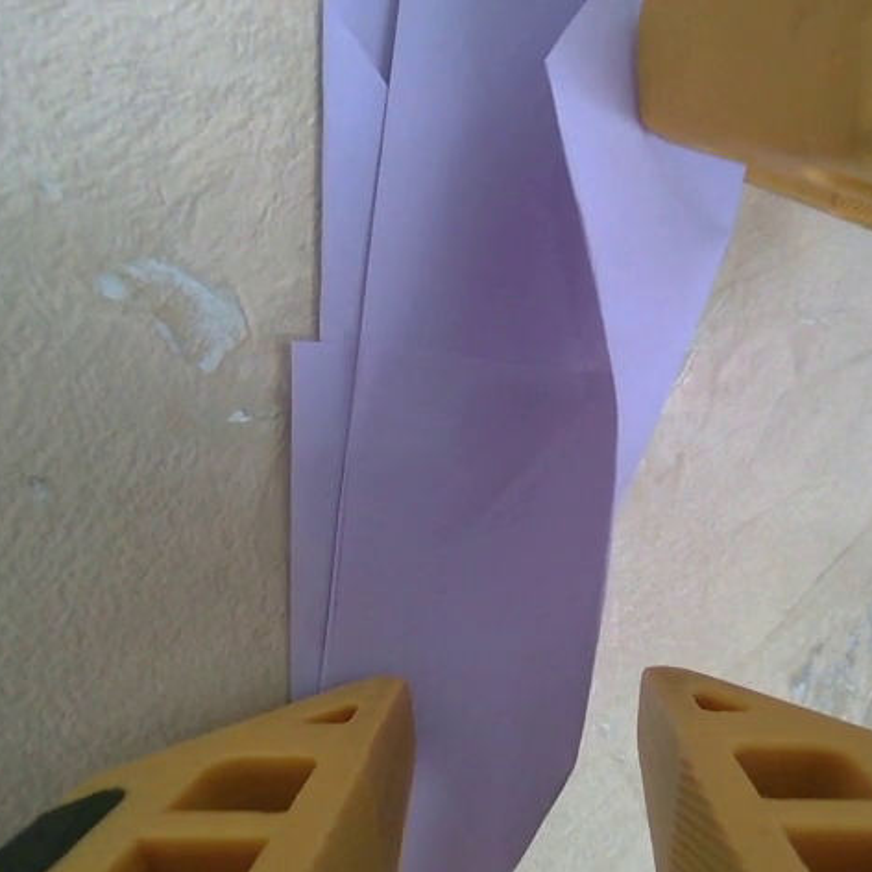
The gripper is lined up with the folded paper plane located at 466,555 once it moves 0.007 m left and 0.014 m up.
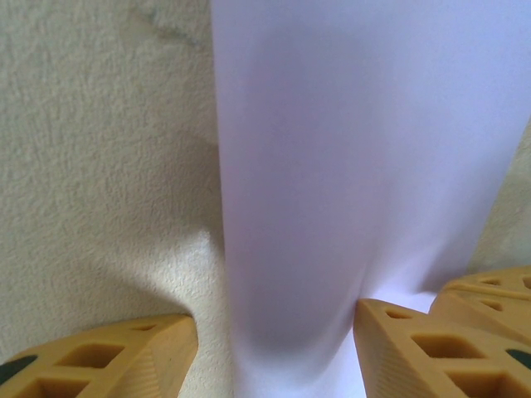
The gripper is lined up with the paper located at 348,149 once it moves 0.017 m right and 0.052 m up.
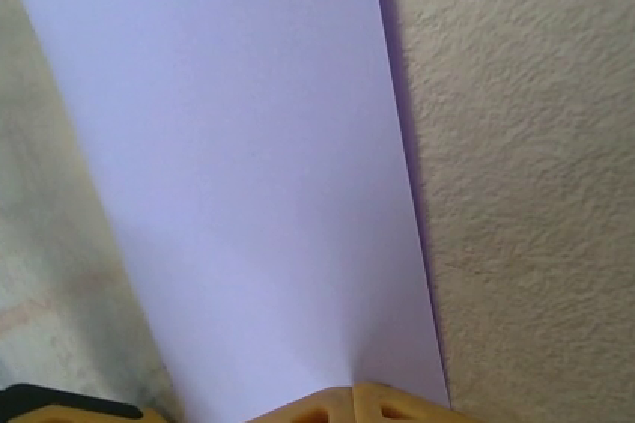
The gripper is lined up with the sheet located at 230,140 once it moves 0.021 m left and 0.039 m up.
